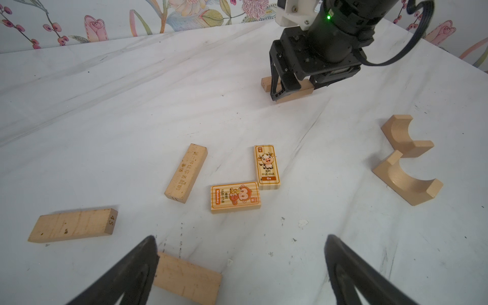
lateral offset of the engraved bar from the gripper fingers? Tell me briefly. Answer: 7.1 cm left, more or less.
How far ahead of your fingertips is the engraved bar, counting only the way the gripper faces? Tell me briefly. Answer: About 12.6 cm, forward only.
